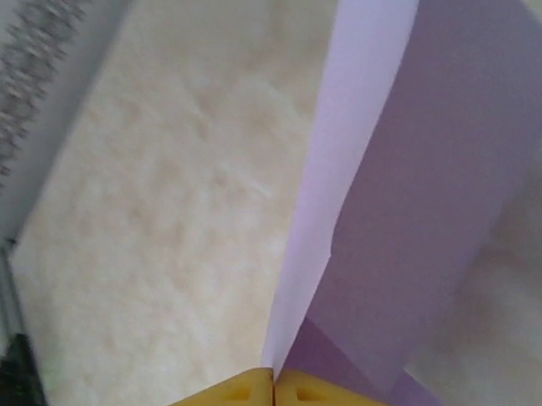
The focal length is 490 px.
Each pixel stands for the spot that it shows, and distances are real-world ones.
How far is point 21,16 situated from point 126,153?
27.5 centimetres

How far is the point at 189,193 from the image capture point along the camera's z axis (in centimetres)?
38.2

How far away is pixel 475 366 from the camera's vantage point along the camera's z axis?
0.621 feet

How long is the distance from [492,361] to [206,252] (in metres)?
0.20

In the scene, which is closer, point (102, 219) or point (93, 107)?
point (102, 219)

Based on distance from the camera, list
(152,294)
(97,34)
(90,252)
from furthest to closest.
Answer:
(97,34), (90,252), (152,294)

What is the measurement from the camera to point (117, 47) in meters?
0.61

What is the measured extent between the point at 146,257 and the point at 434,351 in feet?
0.85

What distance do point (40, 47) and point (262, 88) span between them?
0.42 m

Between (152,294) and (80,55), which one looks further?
(80,55)

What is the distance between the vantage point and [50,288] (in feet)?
1.72

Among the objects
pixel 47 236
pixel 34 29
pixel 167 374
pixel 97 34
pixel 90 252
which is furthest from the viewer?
pixel 97 34

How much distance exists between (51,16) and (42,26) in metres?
0.02

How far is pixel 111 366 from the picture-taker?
1.262ft

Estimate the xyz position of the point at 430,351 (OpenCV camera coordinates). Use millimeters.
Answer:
(67, 63, 204)

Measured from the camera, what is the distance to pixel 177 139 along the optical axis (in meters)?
0.42

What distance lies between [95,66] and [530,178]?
618 mm

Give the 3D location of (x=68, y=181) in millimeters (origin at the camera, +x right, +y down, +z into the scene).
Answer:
(-243, -25, 586)

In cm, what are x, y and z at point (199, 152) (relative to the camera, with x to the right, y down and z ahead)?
(-5.7, -4.0, 39.1)

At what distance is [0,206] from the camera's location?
0.68m

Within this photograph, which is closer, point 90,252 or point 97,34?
point 90,252

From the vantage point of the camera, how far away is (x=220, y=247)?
331 mm

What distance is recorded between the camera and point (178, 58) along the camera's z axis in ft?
1.56
